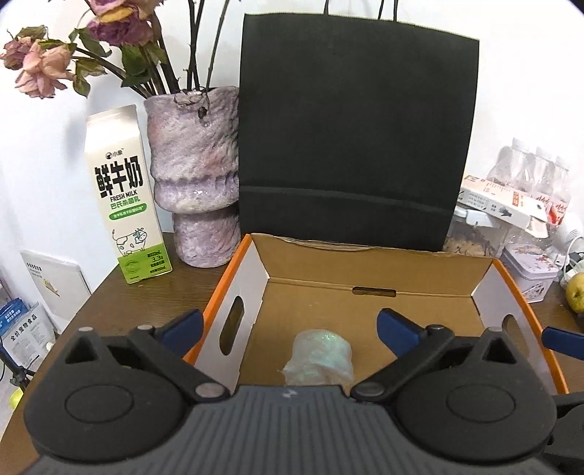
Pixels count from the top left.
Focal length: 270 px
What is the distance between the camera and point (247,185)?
30.4cm
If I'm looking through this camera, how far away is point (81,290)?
65.6cm
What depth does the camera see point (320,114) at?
25.4cm
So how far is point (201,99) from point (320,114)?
12.6cm
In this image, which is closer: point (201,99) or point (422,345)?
point (422,345)
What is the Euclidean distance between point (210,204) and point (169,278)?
12.8cm
